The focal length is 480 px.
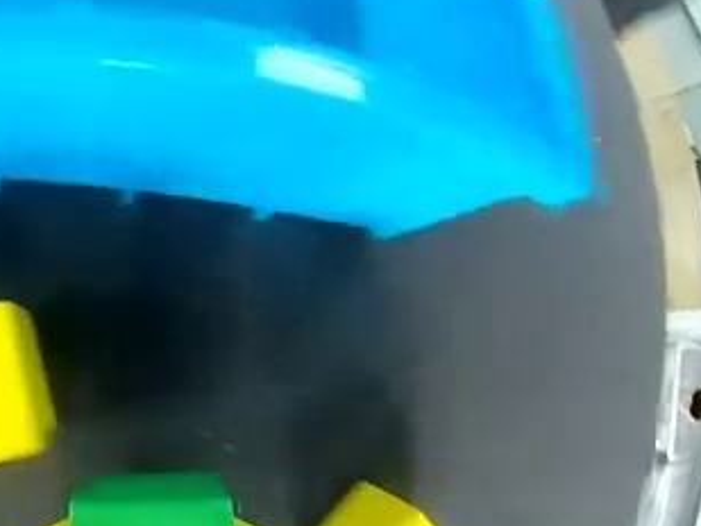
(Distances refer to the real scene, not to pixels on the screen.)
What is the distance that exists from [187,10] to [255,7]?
0.021 metres

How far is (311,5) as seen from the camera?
0.144 m

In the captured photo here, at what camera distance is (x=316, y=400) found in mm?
121

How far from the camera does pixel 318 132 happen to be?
0.074 metres

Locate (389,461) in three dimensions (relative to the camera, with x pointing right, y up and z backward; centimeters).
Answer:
(1.4, -5.5, -12.9)

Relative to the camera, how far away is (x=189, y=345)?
10.9cm

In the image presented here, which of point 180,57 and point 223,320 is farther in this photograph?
point 223,320

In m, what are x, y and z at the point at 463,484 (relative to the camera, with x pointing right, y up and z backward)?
(0.041, -0.067, -0.141)

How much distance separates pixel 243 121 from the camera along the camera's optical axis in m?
0.071

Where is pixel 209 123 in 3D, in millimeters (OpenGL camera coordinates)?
(-21, 23, -72)

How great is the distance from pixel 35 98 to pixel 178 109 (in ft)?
0.071

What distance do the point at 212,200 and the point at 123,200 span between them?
2.2 centimetres

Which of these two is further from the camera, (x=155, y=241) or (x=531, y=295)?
(x=531, y=295)

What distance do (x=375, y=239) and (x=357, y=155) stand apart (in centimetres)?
5.6

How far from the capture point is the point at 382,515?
10.9 centimetres

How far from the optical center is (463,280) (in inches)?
5.93

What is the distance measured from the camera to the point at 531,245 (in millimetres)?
171

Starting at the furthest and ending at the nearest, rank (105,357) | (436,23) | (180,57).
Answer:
(436,23)
(105,357)
(180,57)

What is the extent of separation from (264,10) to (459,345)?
4.63 inches

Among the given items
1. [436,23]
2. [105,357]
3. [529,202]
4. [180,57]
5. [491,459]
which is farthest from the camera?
[529,202]

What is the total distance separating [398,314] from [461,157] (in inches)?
2.62

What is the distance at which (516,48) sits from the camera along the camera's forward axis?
0.311 ft
